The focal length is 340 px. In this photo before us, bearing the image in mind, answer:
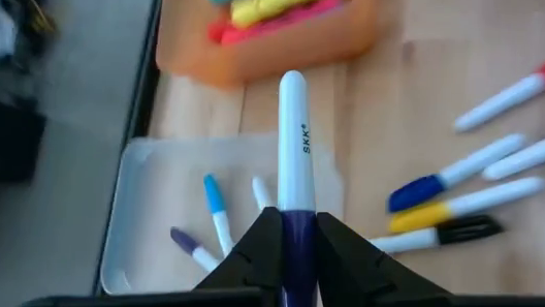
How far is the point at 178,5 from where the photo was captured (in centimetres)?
32.0

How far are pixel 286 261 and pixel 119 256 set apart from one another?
236 millimetres

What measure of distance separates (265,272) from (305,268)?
0.030 meters

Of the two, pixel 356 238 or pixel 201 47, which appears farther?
pixel 201 47

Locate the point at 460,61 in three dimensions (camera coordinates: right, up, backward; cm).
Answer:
(12.8, 6.2, -22.8)

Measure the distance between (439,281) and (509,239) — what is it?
0.047 metres

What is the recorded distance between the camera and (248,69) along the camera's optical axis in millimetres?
298

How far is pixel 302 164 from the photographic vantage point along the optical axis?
10.5 centimetres

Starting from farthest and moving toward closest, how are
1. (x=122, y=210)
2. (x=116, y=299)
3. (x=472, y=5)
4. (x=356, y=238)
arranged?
(x=122, y=210)
(x=472, y=5)
(x=356, y=238)
(x=116, y=299)

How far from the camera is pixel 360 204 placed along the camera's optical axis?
0.784 feet

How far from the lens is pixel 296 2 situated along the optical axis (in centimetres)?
28.3

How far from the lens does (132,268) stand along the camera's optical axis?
0.284 meters

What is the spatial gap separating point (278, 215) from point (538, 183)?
0.552 ft

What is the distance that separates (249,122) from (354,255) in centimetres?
24.3

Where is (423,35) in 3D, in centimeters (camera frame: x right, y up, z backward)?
(11.0, 8.6, -24.6)

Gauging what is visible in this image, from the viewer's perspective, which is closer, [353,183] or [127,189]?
[353,183]

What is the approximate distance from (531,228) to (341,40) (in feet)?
0.562

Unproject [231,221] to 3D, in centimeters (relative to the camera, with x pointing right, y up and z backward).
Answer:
(-3.6, -6.0, -29.1)

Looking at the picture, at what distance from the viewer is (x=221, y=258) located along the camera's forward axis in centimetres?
28.7

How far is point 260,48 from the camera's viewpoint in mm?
266

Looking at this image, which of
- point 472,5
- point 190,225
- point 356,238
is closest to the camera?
point 356,238

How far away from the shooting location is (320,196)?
0.839ft

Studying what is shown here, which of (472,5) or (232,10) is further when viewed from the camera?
(232,10)
